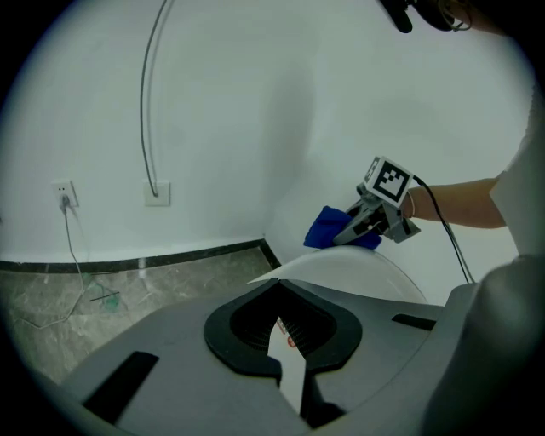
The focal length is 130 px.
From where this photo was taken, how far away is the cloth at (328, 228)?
26.3 cm
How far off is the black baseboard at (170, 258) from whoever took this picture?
52.6 cm
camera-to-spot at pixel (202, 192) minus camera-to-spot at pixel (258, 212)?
-26.8 cm
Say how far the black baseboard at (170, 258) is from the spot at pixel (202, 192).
39.8 cm
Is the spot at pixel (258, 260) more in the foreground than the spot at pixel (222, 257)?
no
